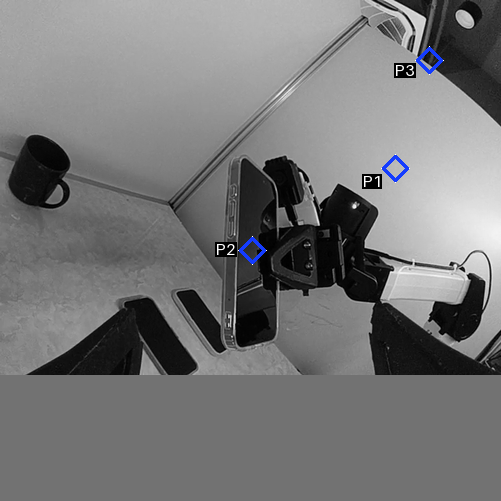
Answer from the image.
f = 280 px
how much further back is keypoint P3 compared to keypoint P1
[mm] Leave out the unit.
1621
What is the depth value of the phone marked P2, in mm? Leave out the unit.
202
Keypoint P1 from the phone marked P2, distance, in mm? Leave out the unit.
652
